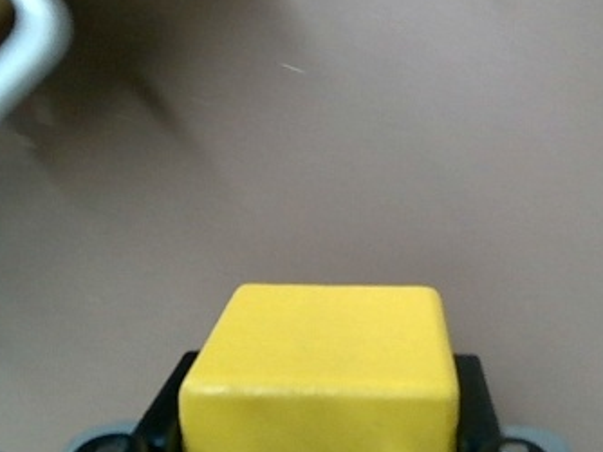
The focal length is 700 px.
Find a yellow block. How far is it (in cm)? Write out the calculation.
Location: (318, 393)
Opposite edges: (183, 426), (455, 426)
Span in pixels = 455 - 183 = 272 px
Physical span ≈ 5.1 cm
Depth = focal length · physical span / span in pixels = 700 · 5.1 / 272 = 13.1 cm
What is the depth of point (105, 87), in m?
0.401
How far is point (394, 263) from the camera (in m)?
0.383
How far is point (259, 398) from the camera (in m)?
0.127
